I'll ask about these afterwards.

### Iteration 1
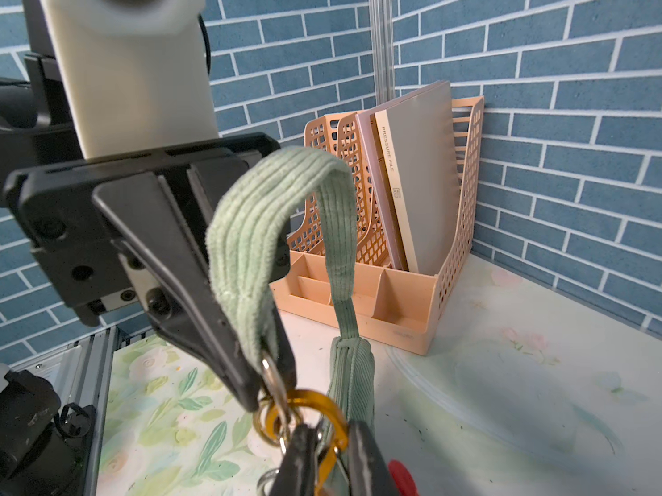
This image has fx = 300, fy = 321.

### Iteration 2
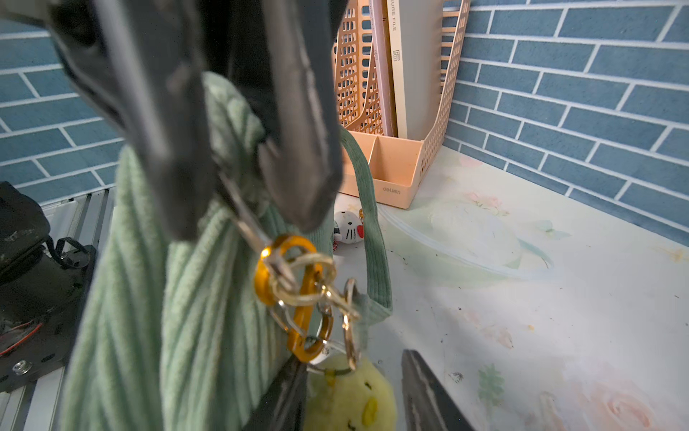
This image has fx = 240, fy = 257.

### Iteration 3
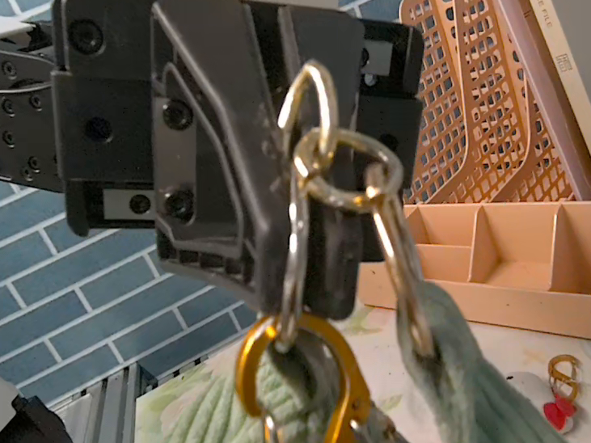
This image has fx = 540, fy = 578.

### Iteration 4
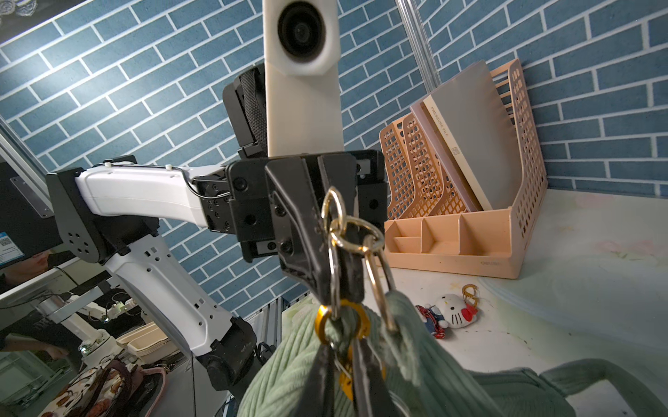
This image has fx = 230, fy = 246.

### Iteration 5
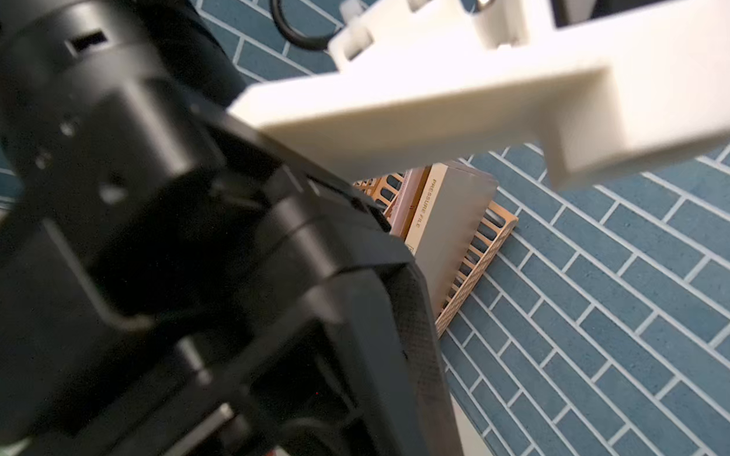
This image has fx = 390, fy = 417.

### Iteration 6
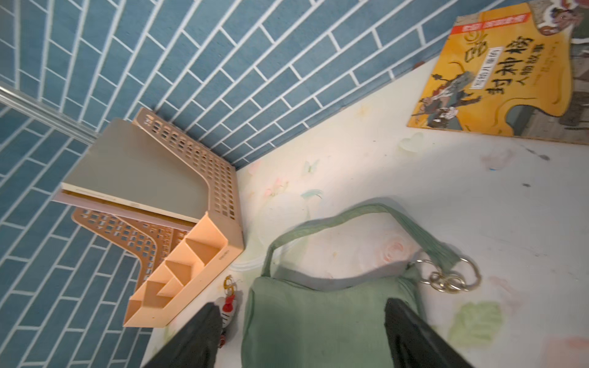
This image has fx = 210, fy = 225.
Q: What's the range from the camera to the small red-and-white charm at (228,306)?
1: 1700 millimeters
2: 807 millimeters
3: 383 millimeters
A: 3
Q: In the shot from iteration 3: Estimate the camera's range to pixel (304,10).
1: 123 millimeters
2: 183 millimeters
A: 1
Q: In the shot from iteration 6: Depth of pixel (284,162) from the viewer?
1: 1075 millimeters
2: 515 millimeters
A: 2
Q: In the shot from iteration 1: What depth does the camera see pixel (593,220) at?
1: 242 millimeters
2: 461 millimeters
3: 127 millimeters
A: 2
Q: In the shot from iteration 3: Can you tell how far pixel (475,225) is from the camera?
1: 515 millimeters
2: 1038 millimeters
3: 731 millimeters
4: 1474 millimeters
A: 1
